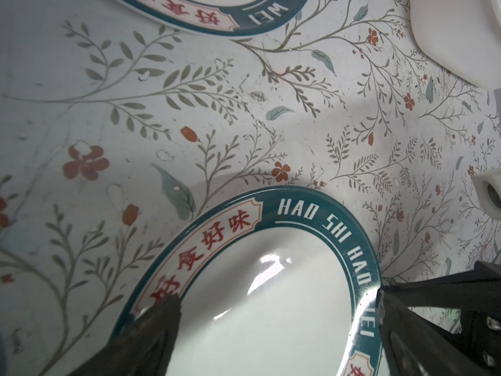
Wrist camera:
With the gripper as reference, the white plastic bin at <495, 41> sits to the right.
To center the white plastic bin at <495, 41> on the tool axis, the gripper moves 8.2 inches right and 4.5 inches up.
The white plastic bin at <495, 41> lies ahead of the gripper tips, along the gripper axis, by 7.1 inches.
